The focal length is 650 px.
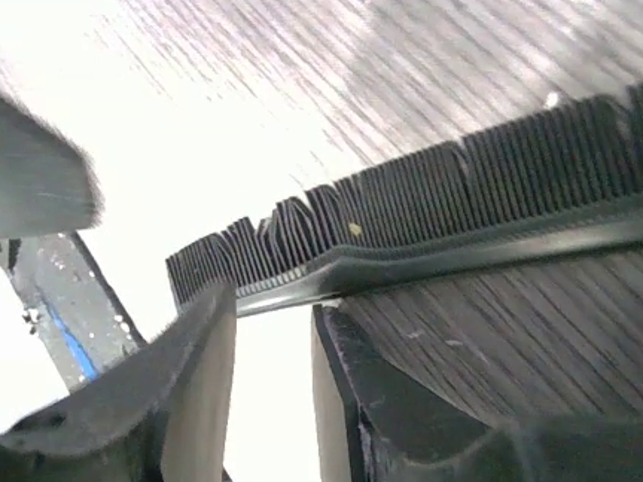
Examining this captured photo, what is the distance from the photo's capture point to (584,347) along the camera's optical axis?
0.345 feet

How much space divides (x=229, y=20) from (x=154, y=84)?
0.142ft

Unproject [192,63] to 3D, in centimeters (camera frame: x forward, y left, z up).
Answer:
(16.3, 3.3, 4.6)

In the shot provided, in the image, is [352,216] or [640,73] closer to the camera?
[640,73]

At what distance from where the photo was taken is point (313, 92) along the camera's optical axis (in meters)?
0.134

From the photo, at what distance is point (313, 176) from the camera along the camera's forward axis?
142mm

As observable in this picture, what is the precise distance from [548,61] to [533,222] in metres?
0.025

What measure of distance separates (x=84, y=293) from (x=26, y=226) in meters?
0.180

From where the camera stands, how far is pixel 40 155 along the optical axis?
0.104m

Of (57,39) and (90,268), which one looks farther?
(90,268)

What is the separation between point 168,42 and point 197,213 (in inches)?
1.88

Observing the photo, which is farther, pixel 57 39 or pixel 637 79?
pixel 57 39

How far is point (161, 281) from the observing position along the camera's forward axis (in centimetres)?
21.6

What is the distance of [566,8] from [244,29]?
7.5 centimetres

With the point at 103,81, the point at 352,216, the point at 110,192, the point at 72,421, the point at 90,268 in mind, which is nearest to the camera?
the point at 72,421

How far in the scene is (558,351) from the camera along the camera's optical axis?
0.109 m

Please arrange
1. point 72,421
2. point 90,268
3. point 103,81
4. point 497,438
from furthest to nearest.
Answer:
1. point 90,268
2. point 103,81
3. point 72,421
4. point 497,438

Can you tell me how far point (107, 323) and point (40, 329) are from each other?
0.283ft

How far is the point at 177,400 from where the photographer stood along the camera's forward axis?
0.307ft

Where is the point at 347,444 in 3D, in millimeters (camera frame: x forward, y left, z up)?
(91, -3, -29)

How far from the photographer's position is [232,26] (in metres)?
0.146

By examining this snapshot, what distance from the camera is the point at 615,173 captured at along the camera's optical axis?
93mm

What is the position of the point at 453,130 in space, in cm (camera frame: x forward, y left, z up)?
(11.1, -2.2, 1.9)
